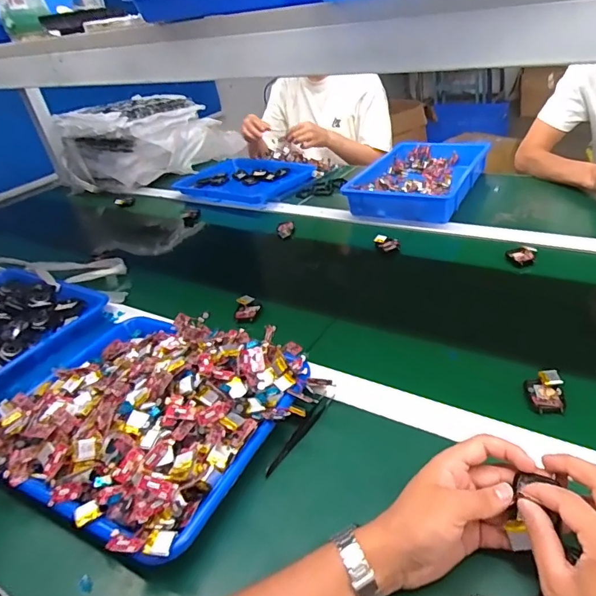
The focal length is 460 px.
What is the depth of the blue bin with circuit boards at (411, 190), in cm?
108.8
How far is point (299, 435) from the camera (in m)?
0.51
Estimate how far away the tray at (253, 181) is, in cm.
126.0
